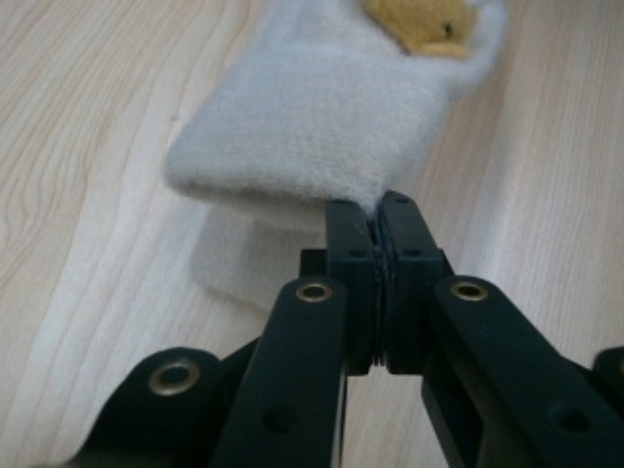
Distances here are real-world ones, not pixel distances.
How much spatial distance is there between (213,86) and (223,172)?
4.38 inches

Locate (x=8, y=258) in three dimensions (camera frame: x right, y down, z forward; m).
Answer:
(-0.130, 0.010, 0.189)

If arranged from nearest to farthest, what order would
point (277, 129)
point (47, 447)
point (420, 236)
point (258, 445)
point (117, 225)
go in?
point (258, 445) < point (420, 236) < point (277, 129) < point (47, 447) < point (117, 225)

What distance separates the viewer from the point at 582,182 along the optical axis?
0.644ft

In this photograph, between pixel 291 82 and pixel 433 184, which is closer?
pixel 291 82

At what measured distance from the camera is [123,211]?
0.20 metres

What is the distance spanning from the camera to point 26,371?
172 millimetres

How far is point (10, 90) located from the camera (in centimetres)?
22.1

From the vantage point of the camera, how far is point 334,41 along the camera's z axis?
0.514 feet

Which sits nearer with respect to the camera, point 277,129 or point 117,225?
point 277,129

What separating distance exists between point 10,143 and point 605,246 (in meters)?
0.28

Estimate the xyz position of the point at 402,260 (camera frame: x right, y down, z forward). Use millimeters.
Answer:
(18, 5, 82)

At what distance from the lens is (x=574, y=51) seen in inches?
8.84

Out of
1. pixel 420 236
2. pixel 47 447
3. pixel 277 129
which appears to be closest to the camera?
pixel 420 236

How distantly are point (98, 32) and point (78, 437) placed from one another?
0.20 meters

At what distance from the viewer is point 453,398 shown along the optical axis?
74 millimetres

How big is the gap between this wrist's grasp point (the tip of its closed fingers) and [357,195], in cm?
0.8

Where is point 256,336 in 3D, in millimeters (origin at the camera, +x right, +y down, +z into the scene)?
(-22, 42, 176)

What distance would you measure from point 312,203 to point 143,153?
12.0cm

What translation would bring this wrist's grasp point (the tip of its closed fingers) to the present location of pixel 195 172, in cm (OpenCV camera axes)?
(-4.7, -1.4, 2.5)

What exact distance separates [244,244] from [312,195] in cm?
7.8

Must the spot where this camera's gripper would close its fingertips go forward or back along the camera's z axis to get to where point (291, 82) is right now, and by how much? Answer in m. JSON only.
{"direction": "forward", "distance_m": 0.037}

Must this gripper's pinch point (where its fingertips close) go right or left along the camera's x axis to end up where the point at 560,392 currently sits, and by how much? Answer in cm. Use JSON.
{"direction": "right", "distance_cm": 2.0}

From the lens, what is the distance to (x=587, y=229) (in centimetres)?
18.8

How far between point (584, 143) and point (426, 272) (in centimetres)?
17.5

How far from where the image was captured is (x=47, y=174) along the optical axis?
0.20 meters

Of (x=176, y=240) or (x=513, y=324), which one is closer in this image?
(x=513, y=324)
